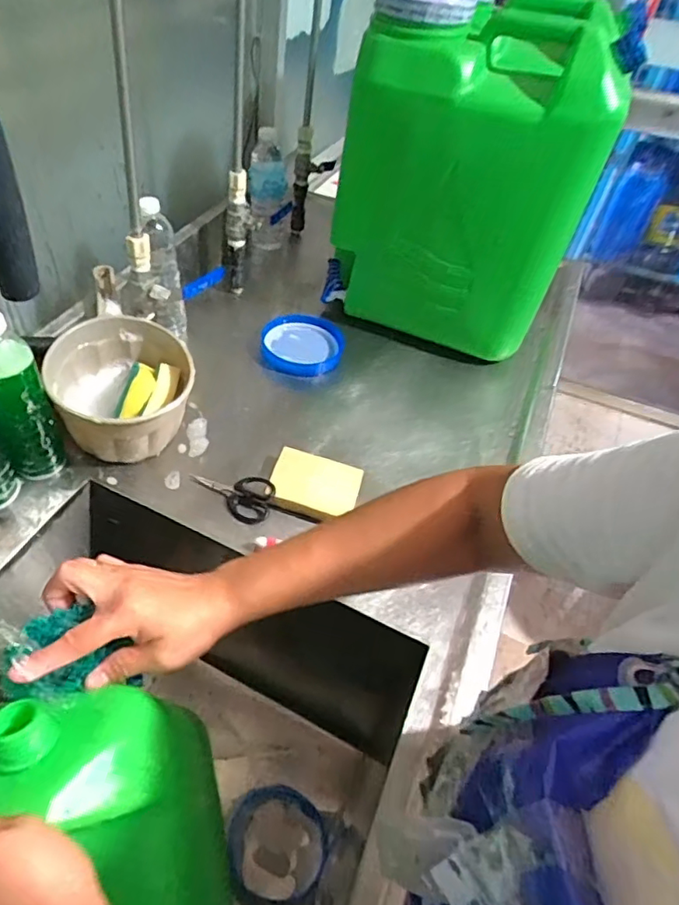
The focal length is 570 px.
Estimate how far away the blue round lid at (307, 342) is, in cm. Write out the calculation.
Edges: (259, 346), (345, 346)
True size ≈ 13.2 cm
Size in the image = 345 - 259 = 86 px
Distance from the camera = focal length * true size / size in the image = 570 * 13.2 / 86 = 87.5 cm
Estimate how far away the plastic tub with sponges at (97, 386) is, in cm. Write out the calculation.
Edges: (42, 381), (195, 381)
True size ≈ 18.7 cm
Size in the image = 195 - 42 = 153 px
Distance from the camera = focal length * true size / size in the image = 570 * 18.7 / 153 = 69.7 cm
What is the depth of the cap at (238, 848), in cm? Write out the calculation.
Edges: (277, 784), (277, 904)
True size ≈ 15.5 cm
Size in the image = 904 - 784 = 120 px
Distance from the camera = focal length * true size / size in the image = 570 * 15.5 / 120 = 73.6 cm
